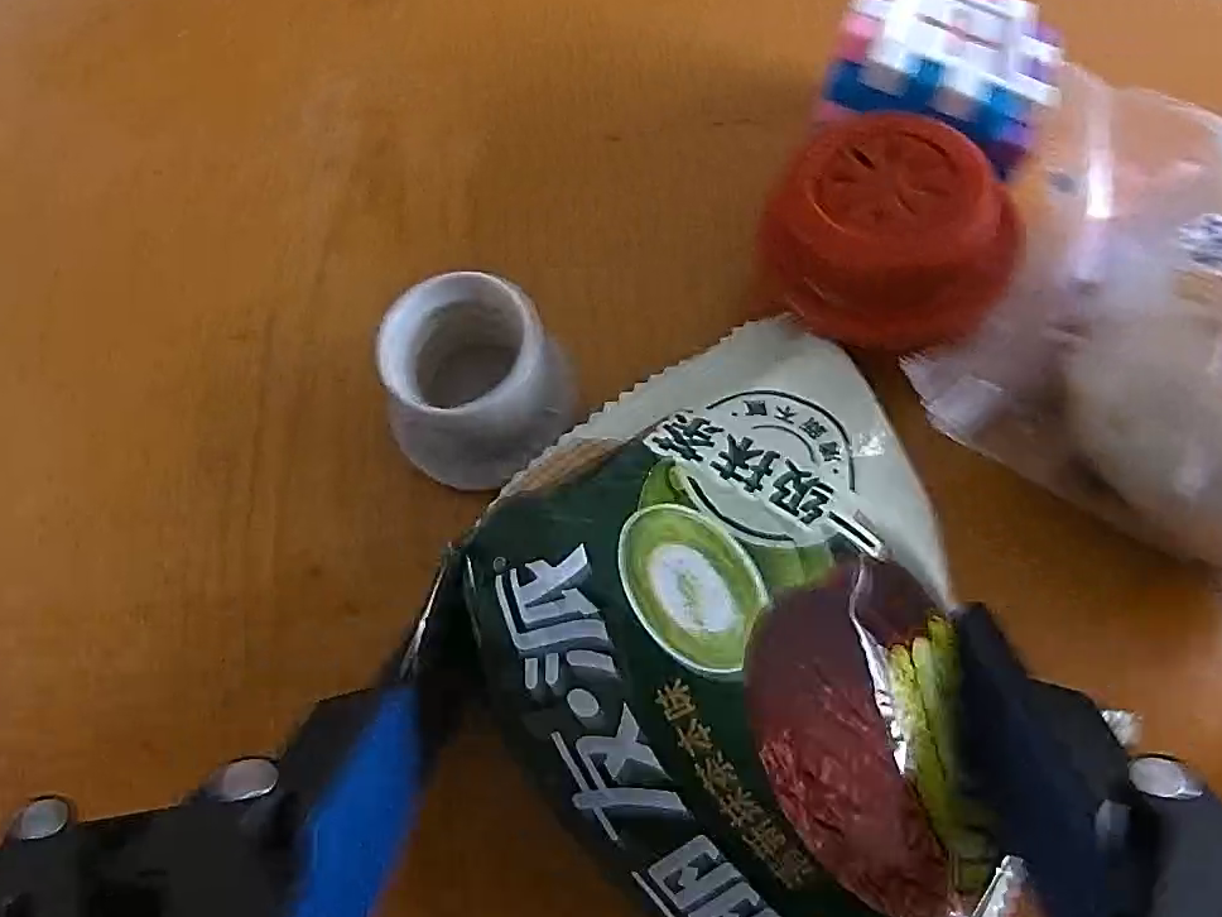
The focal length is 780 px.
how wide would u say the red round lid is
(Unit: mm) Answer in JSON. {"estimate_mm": 36}
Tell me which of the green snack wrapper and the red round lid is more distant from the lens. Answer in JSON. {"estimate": "red round lid"}
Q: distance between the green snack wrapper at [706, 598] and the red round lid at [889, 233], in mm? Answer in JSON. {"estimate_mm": 57}
